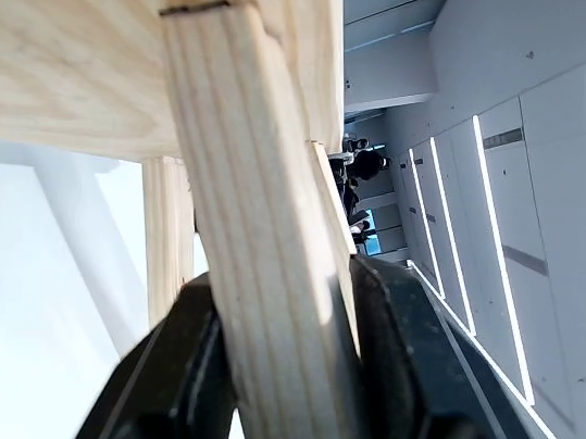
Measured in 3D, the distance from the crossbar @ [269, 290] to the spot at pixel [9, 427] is 8.2 inches.
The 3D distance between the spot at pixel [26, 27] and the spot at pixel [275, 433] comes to 4.0 inches.
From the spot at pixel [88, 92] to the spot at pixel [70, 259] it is 6.9 inches.
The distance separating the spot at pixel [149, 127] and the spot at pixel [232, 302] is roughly 4.4 inches.
